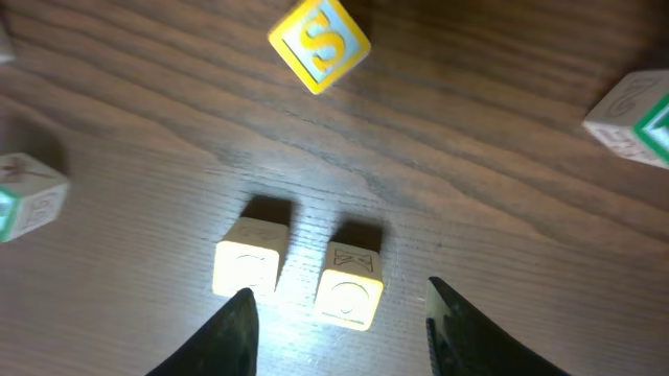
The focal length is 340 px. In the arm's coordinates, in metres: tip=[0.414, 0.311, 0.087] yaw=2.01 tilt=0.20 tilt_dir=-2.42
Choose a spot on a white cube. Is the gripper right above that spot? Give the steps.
White cube: pixel (33, 184)
Going straight down, the gripper lands at: (341, 210)
Gap right in the image ≈ -0.156 m
Gap up in the image ≈ 0.016 m
Image right, in the arm's axes = (cos(yaw), sin(yaw)) = (cos(2.01), sin(2.01)) = (-0.425, 0.905)
Image up, in the arm's axes = (-sin(yaw), cos(yaw)) = (-0.905, -0.425)
Move = gap right × image right + gap up × image up = -0.156 × (-0.425, 0.905) + 0.016 × (-0.905, -0.425) = (0.052, -0.148) m
Goal = tip + move = (0.414, 0.311) + (0.052, -0.148) = (0.466, 0.163) m
Distance to move = √(0.052² + (-0.148)²) = 0.157 m
Lined up (within 0.02 m)? 0.157 ≥ 0.02, so no
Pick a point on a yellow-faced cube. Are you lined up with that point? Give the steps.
Yellow-faced cube: pixel (351, 281)
Going straight down, the gripper lands at: (341, 210)
Gap right in the image ≈ 0.006 m
Gap up in the image ≈ -0.026 m
Image right, in the arm's axes = (cos(yaw), sin(yaw)) = (cos(2.01), sin(2.01)) = (-0.425, 0.905)
Image up, in the arm's axes = (-sin(yaw), cos(yaw)) = (-0.905, -0.425)
Move = gap right × image right + gap up × image up = 0.006 × (-0.425, 0.905) + (-0.026) × (-0.905, -0.425) = (0.021, 0.016) m
Goal = tip + move = (0.414, 0.311) + (0.021, 0.016) = (0.435, 0.327) m
Distance to move = √(0.021² + 0.016²) = 0.026 m
Lined up (within 0.02 m)? 0.026 ≥ 0.02, so no
